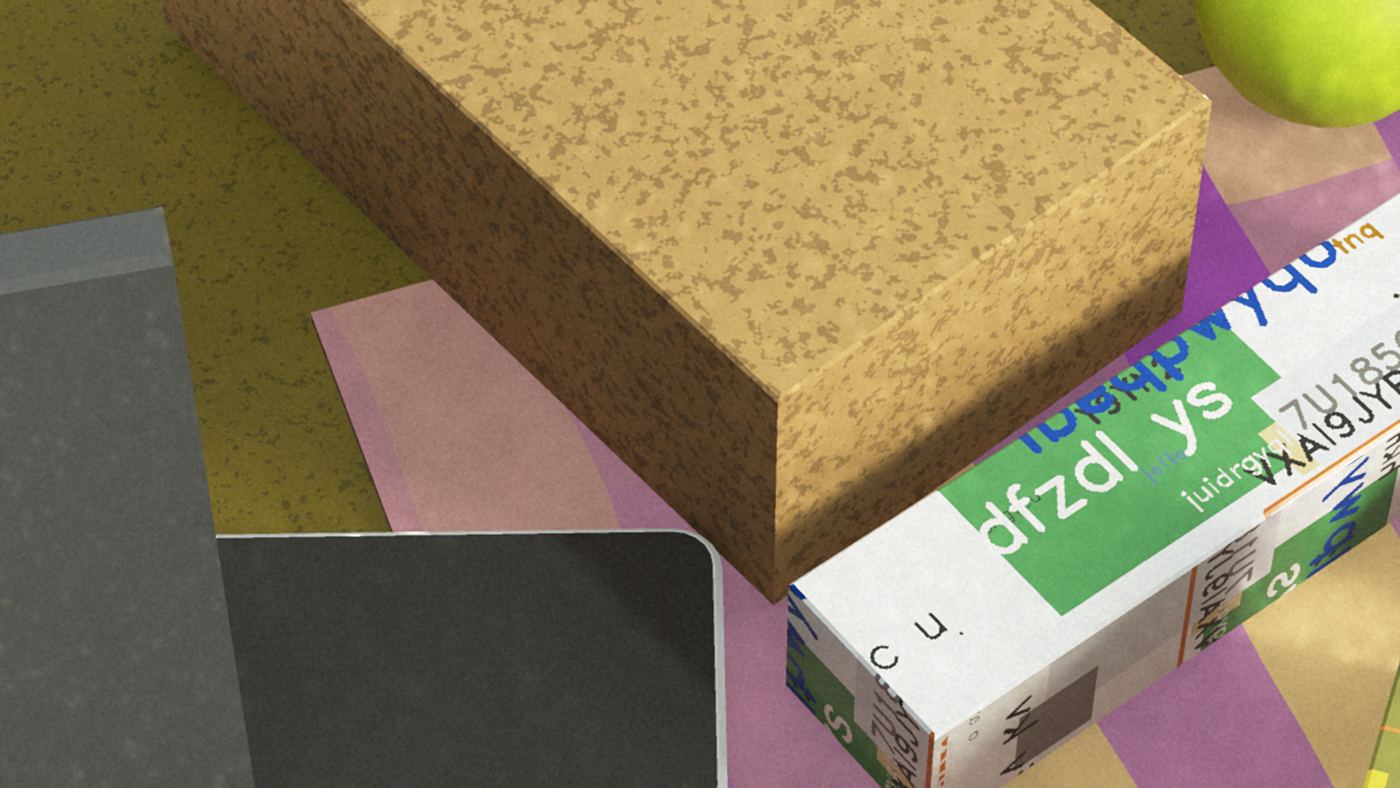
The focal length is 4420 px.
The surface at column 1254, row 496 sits 909mm from the camera.
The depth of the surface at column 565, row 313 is 942mm.
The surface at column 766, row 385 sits 883mm from the camera.
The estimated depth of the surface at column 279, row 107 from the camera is 1008mm.
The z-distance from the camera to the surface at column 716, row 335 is 890mm.
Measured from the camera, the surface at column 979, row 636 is 889mm away.
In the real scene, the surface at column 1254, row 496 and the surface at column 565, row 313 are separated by 151mm, point to point.
